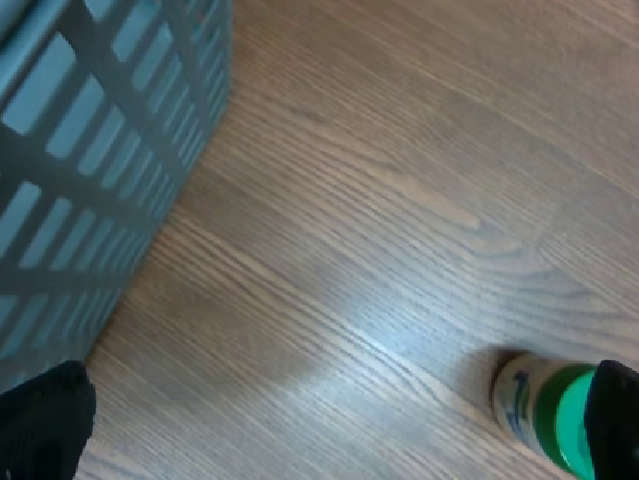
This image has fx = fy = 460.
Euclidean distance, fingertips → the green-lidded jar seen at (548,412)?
Roughly 8.8 in.
